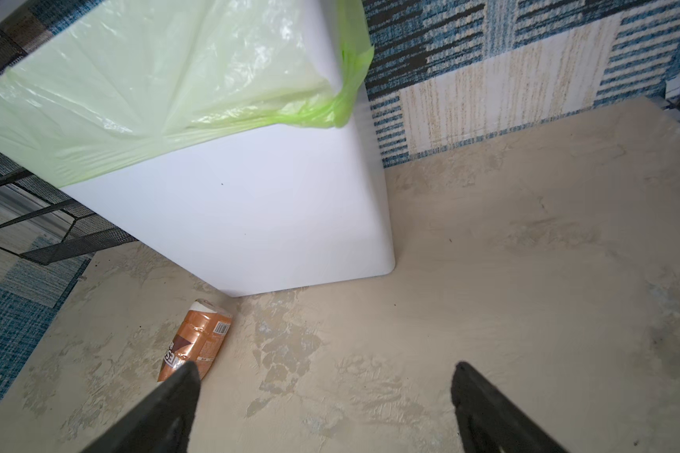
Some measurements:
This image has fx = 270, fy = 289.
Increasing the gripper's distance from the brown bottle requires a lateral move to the right.
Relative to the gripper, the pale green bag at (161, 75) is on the left.
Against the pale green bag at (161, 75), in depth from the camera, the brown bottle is farther.
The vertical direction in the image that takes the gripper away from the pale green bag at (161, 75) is down.
